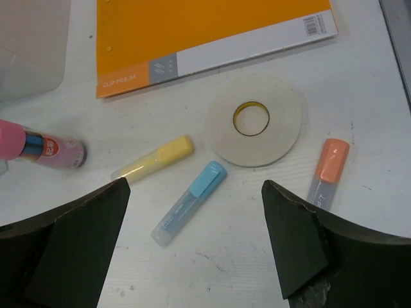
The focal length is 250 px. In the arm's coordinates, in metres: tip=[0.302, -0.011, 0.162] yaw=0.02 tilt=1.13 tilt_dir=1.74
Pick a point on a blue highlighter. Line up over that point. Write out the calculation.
Blue highlighter: at (190, 202)
Spot straight below the gripper: (240, 198)
Error right in the picture ≈ -0.056 m
Error up in the picture ≈ -0.004 m
Picture right, in the arm's axes = (cos(yaw), sin(yaw)) = (cos(0.02), sin(0.02)) = (1.000, 0.020)
Picture up, in the arm's axes = (-sin(yaw), cos(yaw)) = (-0.020, 1.000)
Move = error right * picture right + error up * picture up = -0.056 * (1.000, 0.020) + (-0.004) * (-0.020, 1.000) = (-0.056, -0.005) m
Goal = tip + move = (0.302, -0.011) + (-0.056, -0.005) = (0.246, -0.016) m
Distance to move = sqrt((-0.056)^2 + (-0.005)^2) = 0.056 m
Lined up before moving (within 0.02 m)? 0.056 >= 0.02, so no
